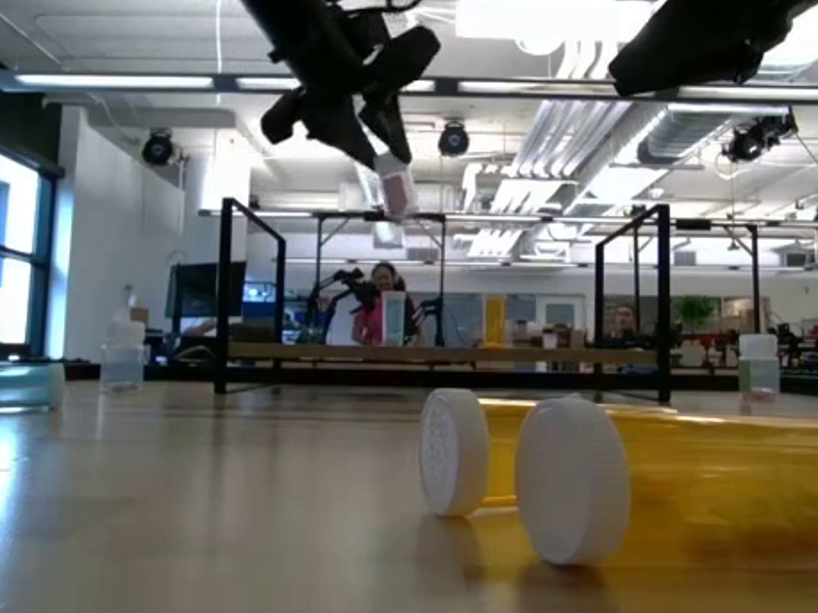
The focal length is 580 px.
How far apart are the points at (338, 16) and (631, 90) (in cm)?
25.4
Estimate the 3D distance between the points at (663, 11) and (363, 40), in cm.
25.7
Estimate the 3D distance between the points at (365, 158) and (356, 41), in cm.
10.2
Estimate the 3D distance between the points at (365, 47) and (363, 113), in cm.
6.3
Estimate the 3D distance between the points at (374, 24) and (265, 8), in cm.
11.0
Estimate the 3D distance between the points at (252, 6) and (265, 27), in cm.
1.8
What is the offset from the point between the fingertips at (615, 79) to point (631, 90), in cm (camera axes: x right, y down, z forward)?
1.5, 0.3, 1.2
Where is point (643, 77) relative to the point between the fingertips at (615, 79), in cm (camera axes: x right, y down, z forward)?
2.3, -0.5, 0.9
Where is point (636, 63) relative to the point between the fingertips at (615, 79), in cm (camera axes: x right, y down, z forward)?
0.4, 0.1, -2.9
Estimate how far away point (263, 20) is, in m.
0.467
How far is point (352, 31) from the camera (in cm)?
50.1
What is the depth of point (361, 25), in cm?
51.5
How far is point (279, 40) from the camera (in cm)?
47.5
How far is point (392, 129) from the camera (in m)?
0.532
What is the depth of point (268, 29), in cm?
47.2
